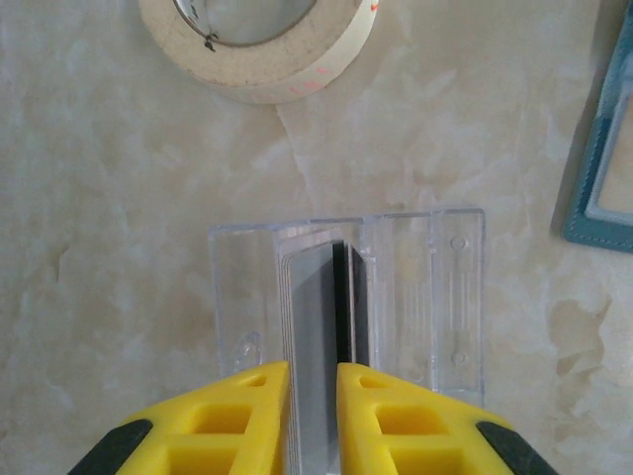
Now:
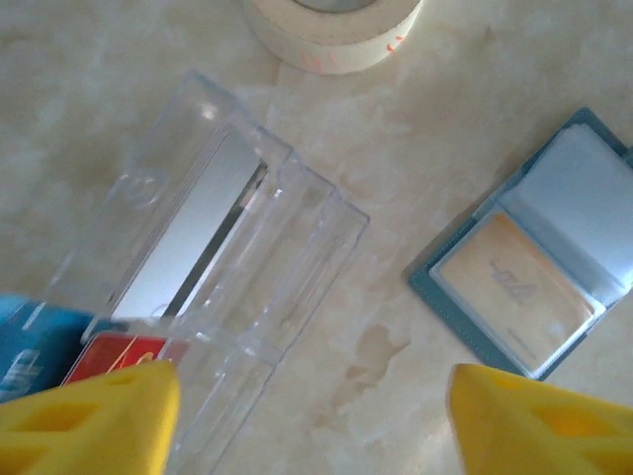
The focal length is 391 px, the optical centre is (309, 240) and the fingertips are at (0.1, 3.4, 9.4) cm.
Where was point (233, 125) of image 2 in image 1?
[288, 252]
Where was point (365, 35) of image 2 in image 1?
[343, 21]
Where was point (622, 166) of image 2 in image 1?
out of view
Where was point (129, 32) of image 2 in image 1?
[131, 184]
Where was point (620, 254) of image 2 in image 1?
out of view
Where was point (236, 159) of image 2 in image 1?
[311, 265]
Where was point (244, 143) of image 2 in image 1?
[309, 250]
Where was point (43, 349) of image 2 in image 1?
out of view
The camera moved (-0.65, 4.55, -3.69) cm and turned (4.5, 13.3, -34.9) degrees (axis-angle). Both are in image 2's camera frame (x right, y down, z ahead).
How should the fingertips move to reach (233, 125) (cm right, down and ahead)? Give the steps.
Match in image 1: (288, 252)
Lens distortion: small
Corrected for the turn = (288, 252) rotated by (-4.5, -13.3, 34.9) degrees = (187, 240)
Disparity in y = 240 − 125 = 115 px
Pixels from centre = 240 − 240 = 0 px
Depth = (focal length × move down − pixels from centre × move ahead) / disparity = (391 × 4.55 − 0 × (-3.69)) / 115 = (1779.05 − 0) / 115 = 1779.05 / 115 = 15.5 cm
Right of the camera = (x − centre x) × depth / focal length = (233 − 309) × 15.5 / 391 = -3.0 cm
Down from the camera = (y − centre y) × depth / focal length = (125 − 240) × 15.5 / 391 = -4.6 cm
Offset = (right, down, depth) − fingertips = (-3.0, -4.6, 15.5) − (0.1, 3.4, 9.4) = (-3.1, -8.0, 6.1) cm
Is that point where the fingertips would close? no
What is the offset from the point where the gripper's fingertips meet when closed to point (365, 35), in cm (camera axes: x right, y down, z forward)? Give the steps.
Match in image 1: (343, 21)
Lens distortion: small
Corrected for the turn = (343, 21) rotated by (-4.5, -13.3, 34.9) degrees = (361, 92)
Disparity in y = 92 − 35 = 57 px
Pixels from centre = 92 − 240 = -148 px
Depth = (focal length × move down − pixels from centre × move ahead) / disparity = (391 × 4.55 − (-148) × (-3.69)) / 57 = (1779.05 − 546.12) / 57 = 1232.93 / 57 = 21.6 cm
Right of the camera ≈ 3.1 cm
Down from the camera ≈ -11.5 cm
Offset = (right, down, depth) − fingertips = (3.1, -11.5, 21.6) − (0.1, 3.4, 9.4) = (3.0, -14.9, 12.2) cm
Is that point where the fingertips would close? no
